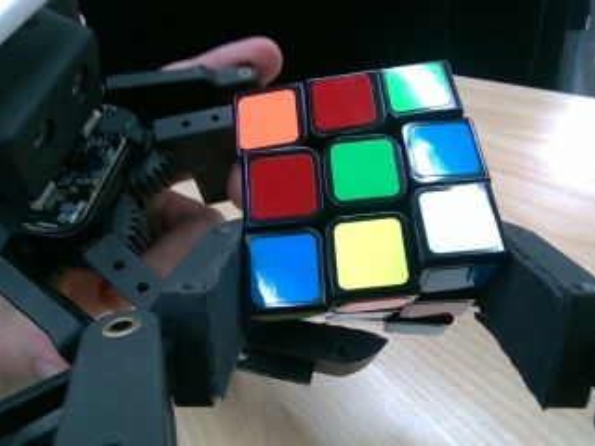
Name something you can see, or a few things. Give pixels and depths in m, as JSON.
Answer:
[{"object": "cube", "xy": [361, 186], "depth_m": 0.086}]

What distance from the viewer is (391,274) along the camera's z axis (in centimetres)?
8.0

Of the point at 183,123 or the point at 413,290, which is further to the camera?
the point at 183,123

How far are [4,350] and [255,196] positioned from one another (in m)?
0.105

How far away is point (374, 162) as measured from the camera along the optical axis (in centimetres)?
8.7

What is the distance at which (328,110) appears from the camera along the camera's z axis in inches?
3.68

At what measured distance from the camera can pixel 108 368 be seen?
2.22 inches

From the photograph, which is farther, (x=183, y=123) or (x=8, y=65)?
(x=183, y=123)

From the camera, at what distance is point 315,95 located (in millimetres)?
95

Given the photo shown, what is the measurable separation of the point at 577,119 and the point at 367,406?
1.233 feet

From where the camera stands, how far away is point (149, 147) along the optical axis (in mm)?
138

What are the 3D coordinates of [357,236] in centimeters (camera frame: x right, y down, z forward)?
(1.3, 0.3, 8.3)

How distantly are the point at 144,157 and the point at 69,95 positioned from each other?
0.109 feet

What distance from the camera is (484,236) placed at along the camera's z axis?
7.8 centimetres

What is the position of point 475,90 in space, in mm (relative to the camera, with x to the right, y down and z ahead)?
(232, -174, 509)

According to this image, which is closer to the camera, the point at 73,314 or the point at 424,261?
the point at 424,261

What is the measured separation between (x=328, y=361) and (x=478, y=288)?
48 mm

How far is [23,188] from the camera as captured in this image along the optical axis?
0.342 feet
